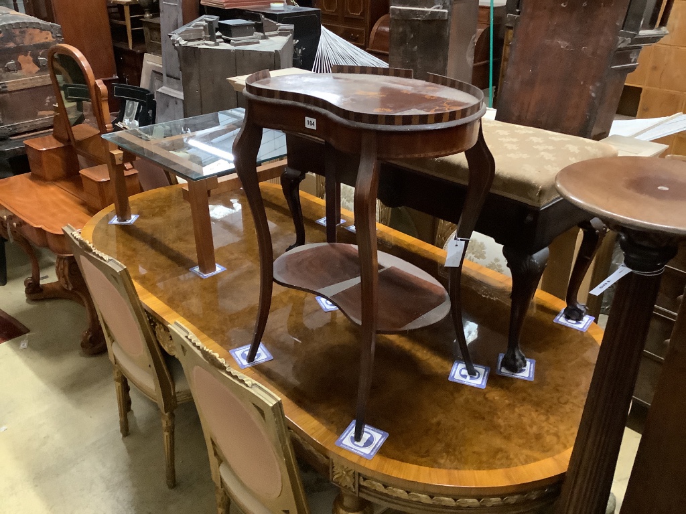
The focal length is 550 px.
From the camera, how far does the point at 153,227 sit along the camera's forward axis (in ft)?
7.69

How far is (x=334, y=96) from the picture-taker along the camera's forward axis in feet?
3.84

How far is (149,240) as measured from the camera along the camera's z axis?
7.36 ft

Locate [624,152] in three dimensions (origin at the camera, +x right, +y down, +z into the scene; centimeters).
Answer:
(94, -35, 183)

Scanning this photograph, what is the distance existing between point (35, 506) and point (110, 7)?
4139mm

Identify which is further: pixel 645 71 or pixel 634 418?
pixel 645 71

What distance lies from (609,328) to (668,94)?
10.8 ft

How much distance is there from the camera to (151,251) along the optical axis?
2.16 metres

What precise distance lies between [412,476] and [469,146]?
2.33ft

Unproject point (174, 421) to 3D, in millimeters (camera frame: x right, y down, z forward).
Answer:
(-595, 583, 1943)

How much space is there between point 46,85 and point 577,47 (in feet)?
9.79

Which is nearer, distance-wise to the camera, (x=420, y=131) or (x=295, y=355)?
(x=420, y=131)

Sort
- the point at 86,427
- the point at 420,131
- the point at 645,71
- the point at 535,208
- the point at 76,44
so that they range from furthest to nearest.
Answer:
the point at 76,44, the point at 645,71, the point at 86,427, the point at 535,208, the point at 420,131

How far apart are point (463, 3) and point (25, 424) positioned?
2.42 meters

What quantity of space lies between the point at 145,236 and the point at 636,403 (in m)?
2.07

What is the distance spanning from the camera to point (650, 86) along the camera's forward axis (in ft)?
11.7

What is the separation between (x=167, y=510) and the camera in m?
1.75

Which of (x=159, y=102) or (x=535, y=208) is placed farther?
(x=159, y=102)

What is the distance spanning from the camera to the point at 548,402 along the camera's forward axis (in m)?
1.42

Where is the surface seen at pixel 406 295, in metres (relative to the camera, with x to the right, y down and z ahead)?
(0.17, 0.10, 1.46)

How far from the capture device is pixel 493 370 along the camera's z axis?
5.04 feet

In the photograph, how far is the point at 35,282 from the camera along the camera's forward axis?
111 inches

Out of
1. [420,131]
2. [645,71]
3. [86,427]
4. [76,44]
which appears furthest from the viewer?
[76,44]
